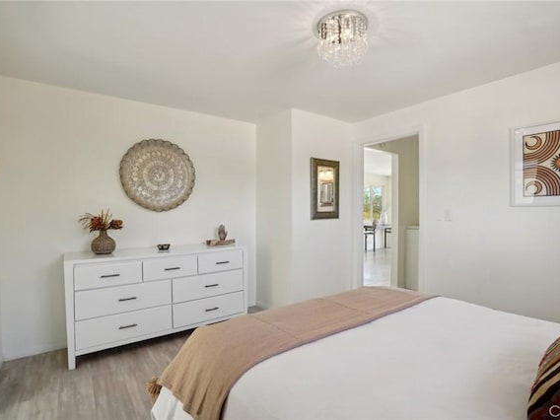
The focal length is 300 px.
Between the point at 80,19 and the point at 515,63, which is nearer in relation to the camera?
the point at 80,19

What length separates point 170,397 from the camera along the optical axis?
4.61 feet

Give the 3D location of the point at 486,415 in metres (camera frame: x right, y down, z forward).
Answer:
(0.58, 0.57, 0.82)

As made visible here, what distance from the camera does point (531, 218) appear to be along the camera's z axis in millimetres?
2286

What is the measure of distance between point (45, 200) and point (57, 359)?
134 centimetres

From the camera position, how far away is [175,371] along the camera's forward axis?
1.40 m

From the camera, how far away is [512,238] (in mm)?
2399

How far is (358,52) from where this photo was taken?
1.99 metres

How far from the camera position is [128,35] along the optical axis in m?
1.95

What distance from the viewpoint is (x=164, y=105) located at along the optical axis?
3244mm

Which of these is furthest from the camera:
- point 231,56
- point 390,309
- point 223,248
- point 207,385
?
point 223,248

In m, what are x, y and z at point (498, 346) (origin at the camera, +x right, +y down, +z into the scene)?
(0.92, 0.57, 1.23)

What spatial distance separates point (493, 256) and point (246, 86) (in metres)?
2.60

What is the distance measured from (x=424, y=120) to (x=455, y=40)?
1164 millimetres

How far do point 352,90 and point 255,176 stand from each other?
5.53ft

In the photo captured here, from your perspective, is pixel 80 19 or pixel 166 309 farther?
pixel 166 309

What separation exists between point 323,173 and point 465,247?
1673 millimetres

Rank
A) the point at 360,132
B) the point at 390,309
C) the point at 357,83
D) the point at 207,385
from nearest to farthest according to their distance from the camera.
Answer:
1. the point at 207,385
2. the point at 390,309
3. the point at 357,83
4. the point at 360,132

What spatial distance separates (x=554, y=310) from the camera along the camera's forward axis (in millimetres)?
2173

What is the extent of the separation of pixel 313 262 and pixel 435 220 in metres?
1.38

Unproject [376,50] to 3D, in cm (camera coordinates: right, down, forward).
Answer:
(67, -110, 206)

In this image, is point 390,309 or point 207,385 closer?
point 207,385

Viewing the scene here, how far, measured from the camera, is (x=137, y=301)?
2678 mm
